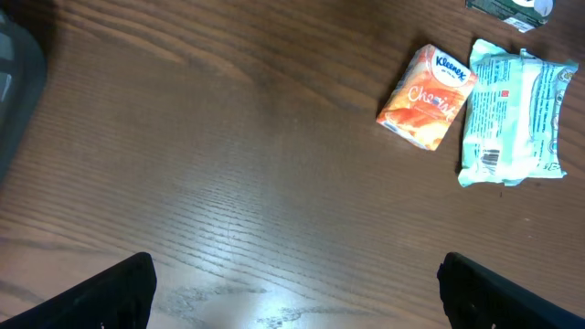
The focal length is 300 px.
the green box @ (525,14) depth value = 24.8 centimetres
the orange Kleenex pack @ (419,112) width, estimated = 5.3 centimetres
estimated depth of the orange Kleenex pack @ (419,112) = 24.3 centimetres
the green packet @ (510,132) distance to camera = 24.2 centimetres
